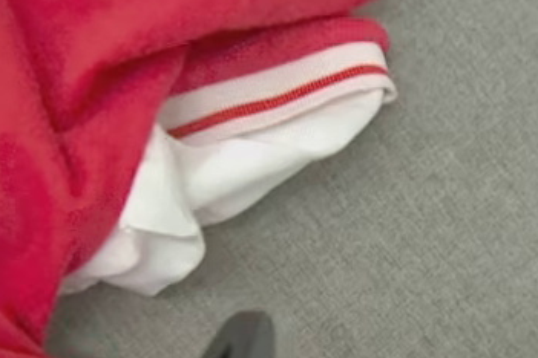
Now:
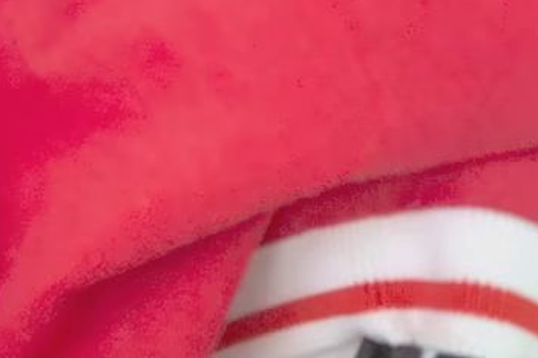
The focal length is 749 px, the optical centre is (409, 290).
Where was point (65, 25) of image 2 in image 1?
out of view
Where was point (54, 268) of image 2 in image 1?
[89, 48]
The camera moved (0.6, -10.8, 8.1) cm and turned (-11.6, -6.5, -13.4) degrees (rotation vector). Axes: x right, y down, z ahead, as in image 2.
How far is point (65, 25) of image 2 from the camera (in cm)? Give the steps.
In image 1: out of view, so can't triangulate
Depth ~ 10.0 cm
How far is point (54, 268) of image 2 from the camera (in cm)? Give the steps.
In image 1: (89, 48)
Lens distortion: small
With the camera's turn undone = (89, 48) rotated by (11.6, 6.5, 13.4) degrees = (244, -184)
Shift in y = -184 - 268 = -452 px
Pixels from centre = -184 - 290 = -474 px
Depth = (focal length * move down - pixels from centre * move ahead) / shift = (749 * (-10.8) - (-474) * 8.1) / (-452) = (-8089.2 - (-3839.4)) / (-452) = -4249.8 / (-452) = 9.4 cm
